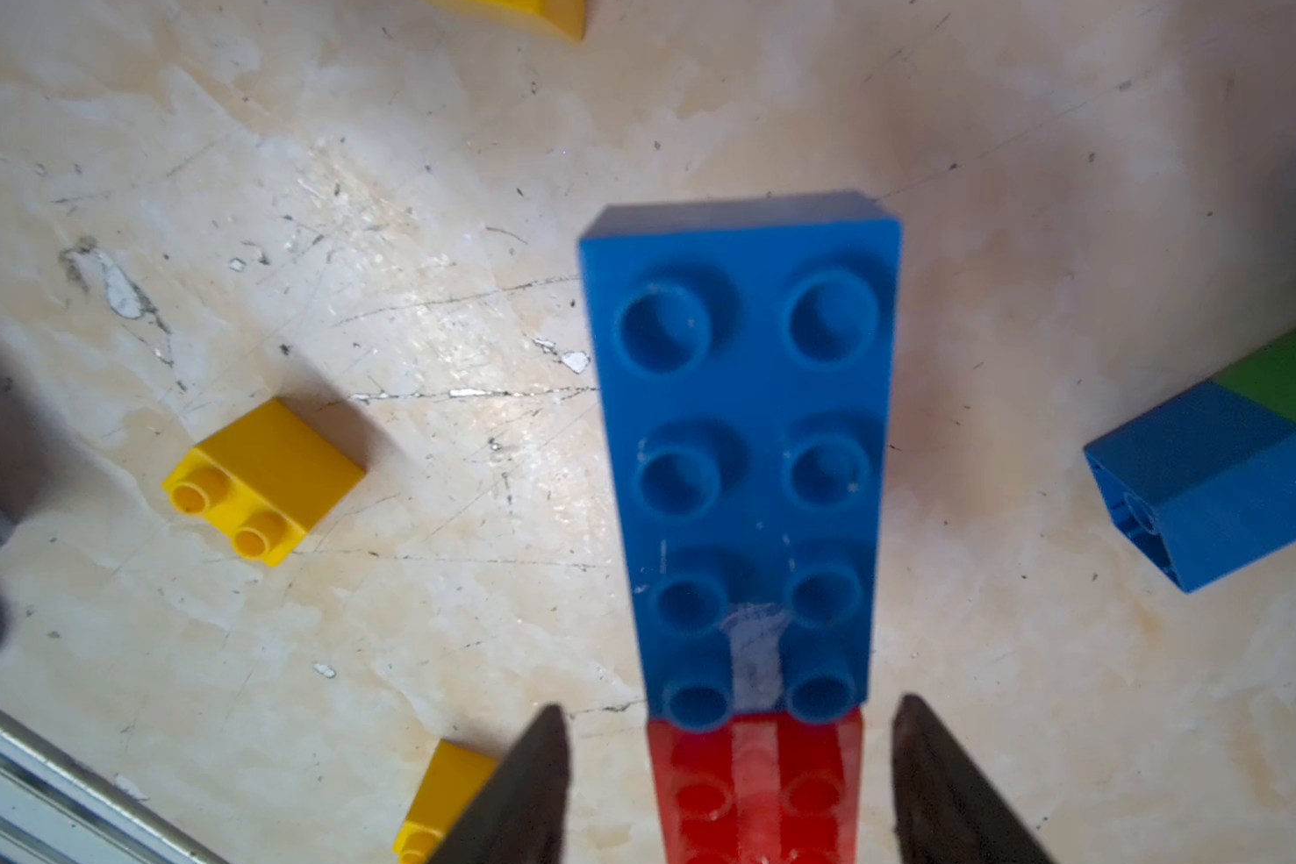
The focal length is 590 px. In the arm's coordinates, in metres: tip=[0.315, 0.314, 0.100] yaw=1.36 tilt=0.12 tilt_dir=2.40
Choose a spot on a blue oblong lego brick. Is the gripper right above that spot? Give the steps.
Blue oblong lego brick: at (742, 439)
Where the gripper would land: (723, 746)
Offset right in the image ≈ 0.000 m
Offset up in the image ≈ 0.055 m
Image right, in the arm's axes = (cos(yaw), sin(yaw)) = (cos(1.36), sin(1.36)) = (0.209, 0.978)
Image up, in the arm's axes = (-sin(yaw), cos(yaw)) = (-0.978, 0.209)
Move = offset right × image right + offset up × image up = 0.000 × (0.209, 0.978) + 0.055 × (-0.978, 0.209) = (-0.054, 0.011) m
Goal = tip + move = (0.315, 0.314) + (-0.054, 0.011) = (0.261, 0.325) m
Distance to move = √((-0.054)² + 0.011²) = 0.055 m
Lined up (within 0.02 m)? 0.055 ≥ 0.02, so no
